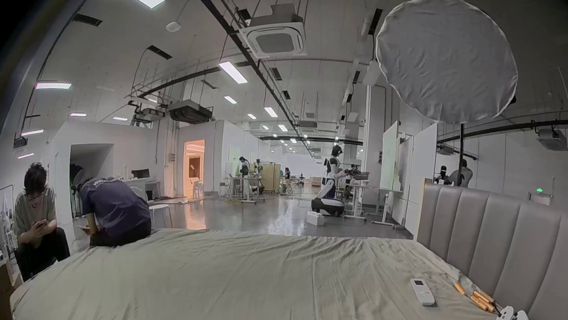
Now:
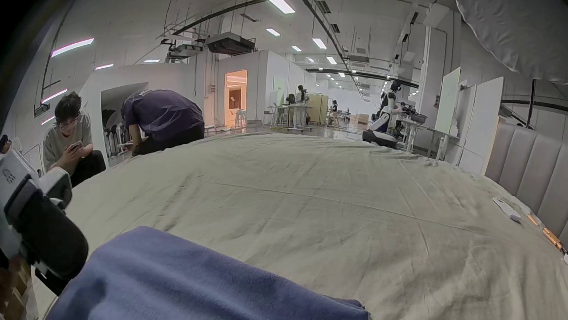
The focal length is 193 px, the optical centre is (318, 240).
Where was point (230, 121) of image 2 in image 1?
[188, 191]
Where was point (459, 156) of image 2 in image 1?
[405, 208]
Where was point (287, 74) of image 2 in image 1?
[242, 144]
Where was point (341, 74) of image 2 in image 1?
[292, 140]
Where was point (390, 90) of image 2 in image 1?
[332, 156]
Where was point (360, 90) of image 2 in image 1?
[312, 154]
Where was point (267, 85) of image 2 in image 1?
[222, 156]
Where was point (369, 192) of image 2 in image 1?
out of view
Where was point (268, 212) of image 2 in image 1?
out of view
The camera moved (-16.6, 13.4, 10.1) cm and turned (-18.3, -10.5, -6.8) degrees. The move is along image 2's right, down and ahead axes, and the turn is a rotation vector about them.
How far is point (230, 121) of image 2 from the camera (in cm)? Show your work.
In image 1: (188, 191)
Lens distortion: too large to triangulate
Depth ≈ 582.2 cm
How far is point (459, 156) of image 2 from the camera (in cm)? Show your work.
In image 1: (405, 208)
Lens distortion: too large to triangulate
Depth ≈ 259.9 cm
